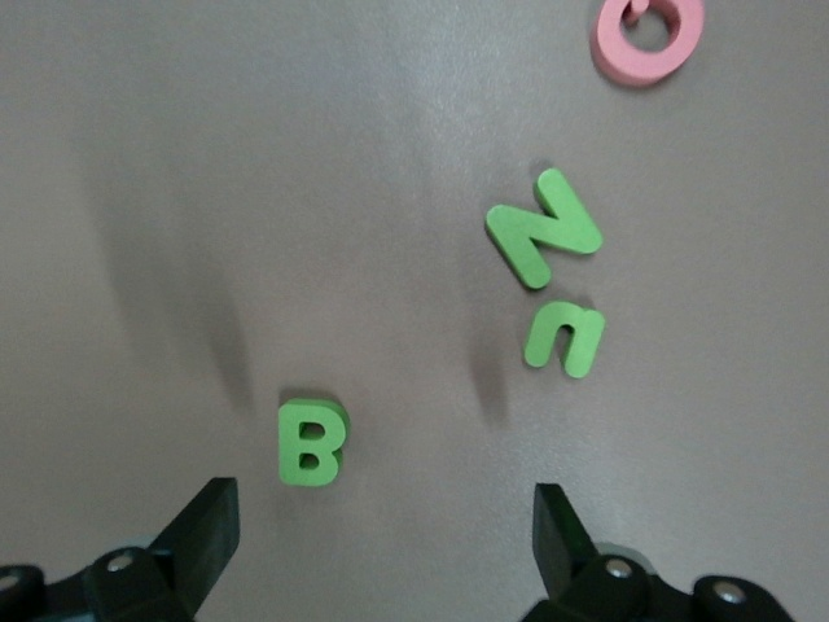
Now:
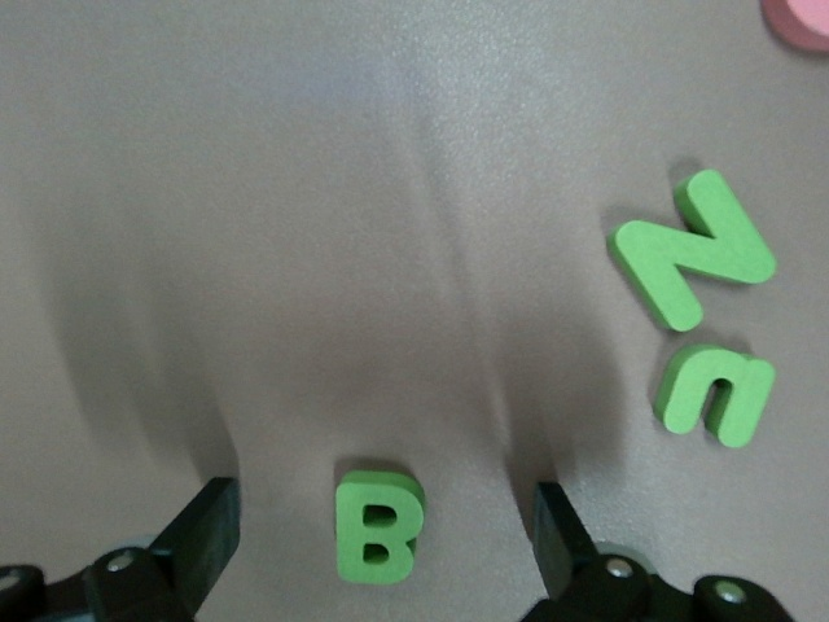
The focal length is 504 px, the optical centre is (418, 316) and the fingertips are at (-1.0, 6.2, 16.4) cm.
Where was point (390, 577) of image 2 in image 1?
[320, 480]
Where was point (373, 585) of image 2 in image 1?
[306, 486]
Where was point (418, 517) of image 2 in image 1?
[341, 431]
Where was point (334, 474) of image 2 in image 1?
[279, 400]
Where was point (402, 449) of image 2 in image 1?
[331, 380]
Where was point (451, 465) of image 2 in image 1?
[369, 393]
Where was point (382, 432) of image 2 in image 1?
[318, 367]
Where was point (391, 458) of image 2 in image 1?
[323, 388]
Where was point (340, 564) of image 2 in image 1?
[281, 470]
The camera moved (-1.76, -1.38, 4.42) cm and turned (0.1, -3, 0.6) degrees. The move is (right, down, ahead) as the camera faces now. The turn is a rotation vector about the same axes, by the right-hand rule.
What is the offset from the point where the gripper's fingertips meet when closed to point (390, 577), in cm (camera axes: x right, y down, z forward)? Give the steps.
Same point in image 1: (320, 480)
Lens distortion: small
With the camera's turn undone = (320, 480) rotated by (-0.1, 3, -0.6) degrees = (349, 480)
Parallax in y = 480 - 577 = -97 px
Pixels from centre = 480 - 316 = 164 px
Depth = (focal length × move down - pixels from centre × move ahead) / parallax = (504 × (-1.38) - 164 × 4.42) / (-97) = (-695.52 - 724.88) / (-97) = -1420.4 / (-97) = 14.6 cm
Right of the camera = (x - centre x) × depth / focal length = (390 - 418) × 14.6 / 504 = -0.8 cm
Down from the camera = (y - centre y) × depth / focal length = (577 - 316) × 14.6 / 504 = 7.6 cm
From the fingertips = (right, down, depth) - fingertips = (-0.8, 7.6, 14.6) - (-1.0, 6.2, 16.4) = (0.2, 1.4, -1.8) cm
Is that point where the fingertips would close? maybe
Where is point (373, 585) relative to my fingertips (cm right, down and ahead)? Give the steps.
Same point in image 1: (306, 486)
Lens distortion: small
With the camera's turn undone = (306, 486) rotated by (-0.1, 3, -0.6) degrees = (335, 486)
Parallax in y = 486 - 585 = -99 px
Pixels from centre = 486 - 316 = 170 px
Depth = (focal length × move down - pixels from centre × move ahead) / parallax = (504 × (-1.38) - 170 × 4.42) / (-99) = (-695.52 - 751.4) / (-99) = -1446.92 / (-99) = 14.6 cm
Right of the camera = (x - centre x) × depth / focal length = (373 - 418) × 14.6 / 504 = -1.3 cm
Down from the camera = (y - centre y) × depth / focal length = (585 - 316) × 14.6 / 504 = 7.8 cm
From the fingertips = (right, down, depth) - fingertips = (-1.3, 7.8, 14.6) - (-1.0, 6.2, 16.4) = (-0.3, 1.6, -1.8) cm
Is that point where the fingertips would close? maybe
